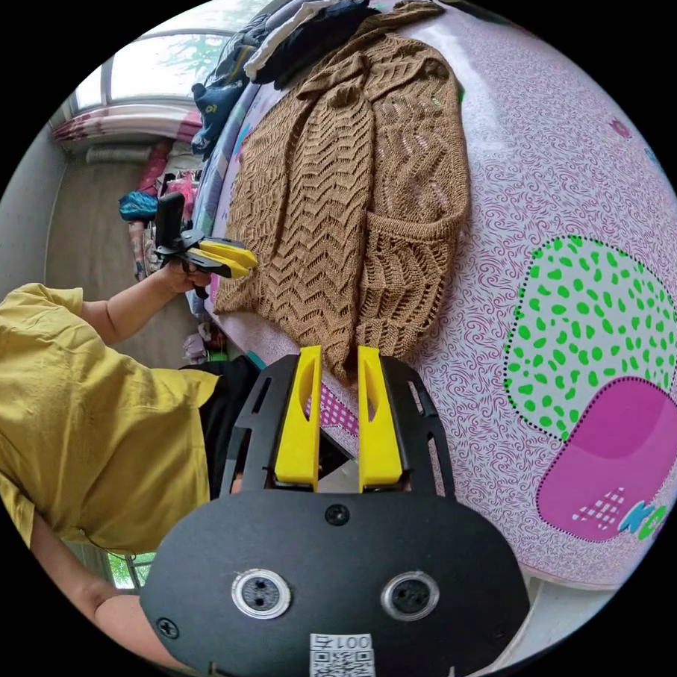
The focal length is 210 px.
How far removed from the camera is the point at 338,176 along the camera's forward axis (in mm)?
202

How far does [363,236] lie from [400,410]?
16.5 cm

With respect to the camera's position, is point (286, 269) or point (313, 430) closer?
point (313, 430)

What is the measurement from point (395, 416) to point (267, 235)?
33.9 cm

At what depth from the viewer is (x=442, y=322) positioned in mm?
154

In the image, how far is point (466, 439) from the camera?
0.141m

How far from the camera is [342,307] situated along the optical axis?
208mm

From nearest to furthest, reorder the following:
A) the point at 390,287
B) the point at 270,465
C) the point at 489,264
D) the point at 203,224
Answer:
the point at 270,465 < the point at 489,264 < the point at 390,287 < the point at 203,224

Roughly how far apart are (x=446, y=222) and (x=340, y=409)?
8.28 inches

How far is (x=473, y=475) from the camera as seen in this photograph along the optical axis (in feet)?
0.439

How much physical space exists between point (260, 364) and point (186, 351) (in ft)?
9.062

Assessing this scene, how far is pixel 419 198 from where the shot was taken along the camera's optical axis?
148 millimetres

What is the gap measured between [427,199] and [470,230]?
1.73 inches

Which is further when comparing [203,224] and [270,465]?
[203,224]

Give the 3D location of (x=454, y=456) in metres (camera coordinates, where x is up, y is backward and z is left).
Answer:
(-0.100, -0.148, -0.102)

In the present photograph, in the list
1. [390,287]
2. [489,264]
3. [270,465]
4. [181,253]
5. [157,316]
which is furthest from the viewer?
[157,316]

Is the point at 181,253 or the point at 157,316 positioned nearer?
the point at 181,253

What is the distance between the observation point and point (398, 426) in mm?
72

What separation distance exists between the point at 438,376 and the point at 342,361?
8.8 cm

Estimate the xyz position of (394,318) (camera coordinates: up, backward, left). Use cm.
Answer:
(1.7, -17.1, -4.7)

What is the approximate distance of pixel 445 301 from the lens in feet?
0.495

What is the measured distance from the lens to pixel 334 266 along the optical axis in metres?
0.212

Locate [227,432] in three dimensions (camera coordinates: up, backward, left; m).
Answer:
(-0.169, -0.326, 0.203)
